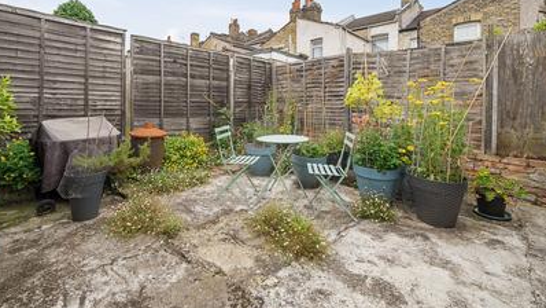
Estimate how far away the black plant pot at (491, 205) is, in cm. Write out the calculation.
Edge pixels: (476, 205), (506, 205)
True span ≈ 35.2 cm
Span in pixels = 506 - 476 = 30 px
Focal length ≈ 270 px
Depth = focal length · true span / span in pixels = 270 · 35.2 / 30 = 316.8 cm
